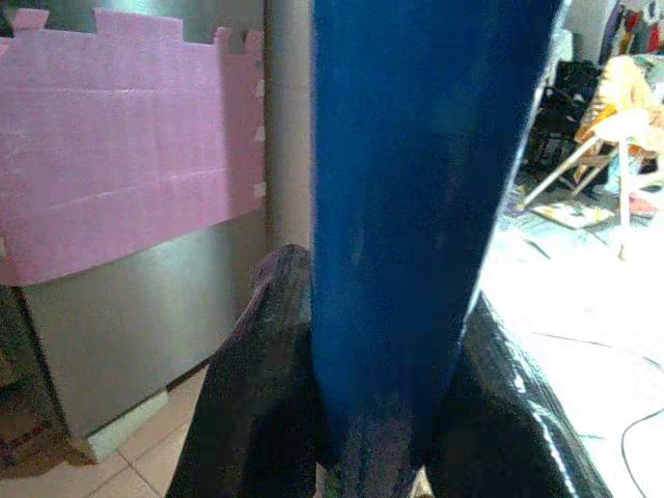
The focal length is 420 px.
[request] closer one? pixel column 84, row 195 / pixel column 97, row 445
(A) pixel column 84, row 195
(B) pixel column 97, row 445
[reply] (A) pixel column 84, row 195
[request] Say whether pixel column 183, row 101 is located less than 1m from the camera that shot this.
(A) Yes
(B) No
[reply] (A) Yes
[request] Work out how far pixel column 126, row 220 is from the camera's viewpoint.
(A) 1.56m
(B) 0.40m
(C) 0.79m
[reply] (C) 0.79m
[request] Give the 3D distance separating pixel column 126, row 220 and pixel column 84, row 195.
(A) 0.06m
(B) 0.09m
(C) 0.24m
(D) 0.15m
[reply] (B) 0.09m
